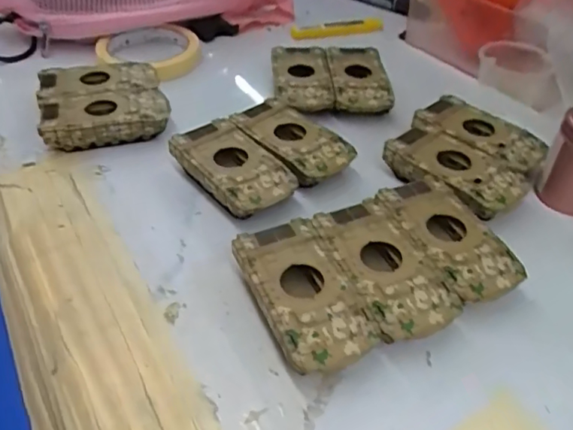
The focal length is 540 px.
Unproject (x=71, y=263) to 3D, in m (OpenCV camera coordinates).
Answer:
(-0.130, 0.029, 0.326)

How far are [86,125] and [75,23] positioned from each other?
0.169 m

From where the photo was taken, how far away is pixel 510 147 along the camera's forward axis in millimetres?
398

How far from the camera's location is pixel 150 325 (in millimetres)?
301

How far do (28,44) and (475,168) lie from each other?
1.497 feet

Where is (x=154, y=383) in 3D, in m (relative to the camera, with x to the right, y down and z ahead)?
(-0.067, 0.085, 0.271)

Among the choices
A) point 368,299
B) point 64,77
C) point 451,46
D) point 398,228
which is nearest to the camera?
point 368,299

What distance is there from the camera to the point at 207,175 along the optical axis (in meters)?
0.368

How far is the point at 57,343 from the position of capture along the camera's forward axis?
284 millimetres

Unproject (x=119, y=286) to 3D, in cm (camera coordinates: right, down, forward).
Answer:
(-9.8, 4.1, 31.4)

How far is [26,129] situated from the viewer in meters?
0.617

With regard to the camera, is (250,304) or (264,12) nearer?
(250,304)

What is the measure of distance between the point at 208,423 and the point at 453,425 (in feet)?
0.395

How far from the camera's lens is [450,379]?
282 mm

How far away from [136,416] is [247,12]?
0.475 metres

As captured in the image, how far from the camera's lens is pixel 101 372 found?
10.73 inches

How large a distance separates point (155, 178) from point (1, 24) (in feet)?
0.973

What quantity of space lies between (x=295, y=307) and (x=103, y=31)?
1.303 feet

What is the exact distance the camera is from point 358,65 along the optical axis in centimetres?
47.9

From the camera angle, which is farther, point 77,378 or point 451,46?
point 451,46

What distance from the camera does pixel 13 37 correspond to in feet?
1.820

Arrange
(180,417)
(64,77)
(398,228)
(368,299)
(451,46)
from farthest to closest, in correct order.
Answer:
(451,46)
(64,77)
(398,228)
(368,299)
(180,417)

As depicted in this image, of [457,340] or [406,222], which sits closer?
[457,340]
